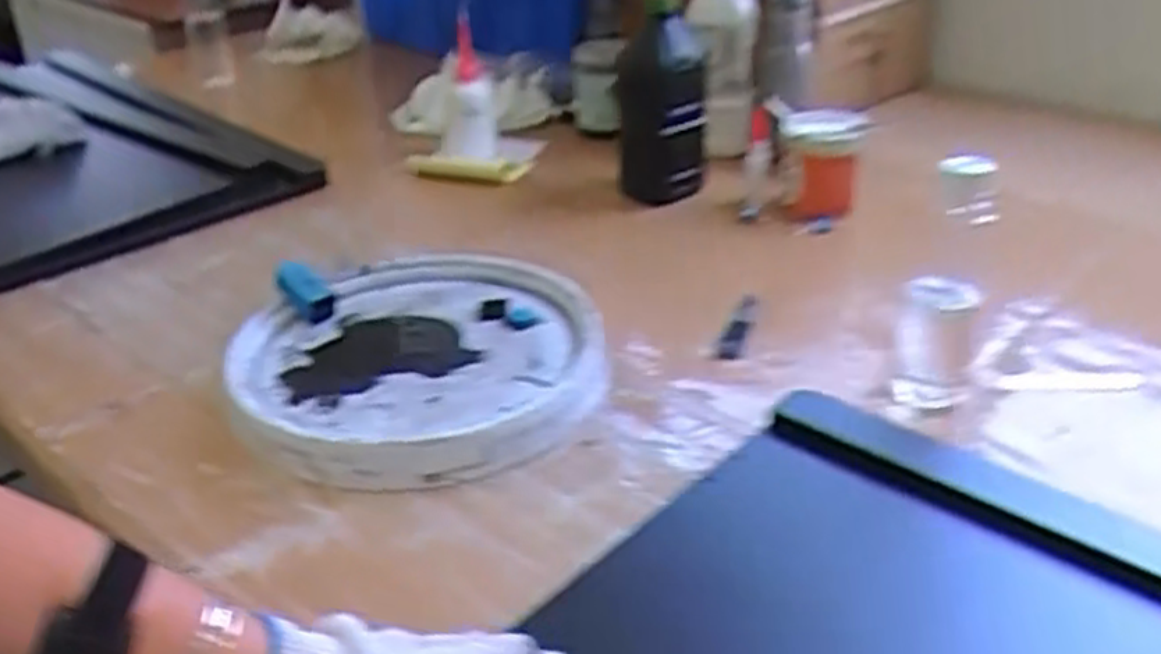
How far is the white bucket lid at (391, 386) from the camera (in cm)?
85.0
